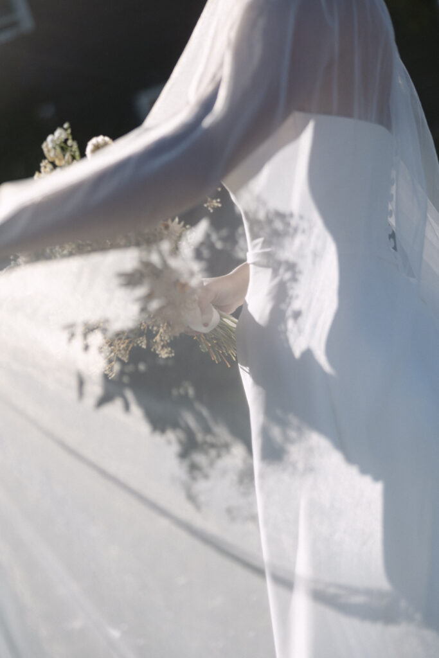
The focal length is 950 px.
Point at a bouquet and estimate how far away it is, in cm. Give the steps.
Position in the image: (151, 275)
Edges: (50, 135), (227, 365)
Apparent span = sqrt((227 - 50)**2 + (365 - 135)**2) = 290 px
Actual span ~ 40.0 cm
Depth = focal length * actual span / apparent span = 950 * 40.0 / 290 = 131.0 cm
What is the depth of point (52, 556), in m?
1.36
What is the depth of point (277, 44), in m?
1.19
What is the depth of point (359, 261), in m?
1.29
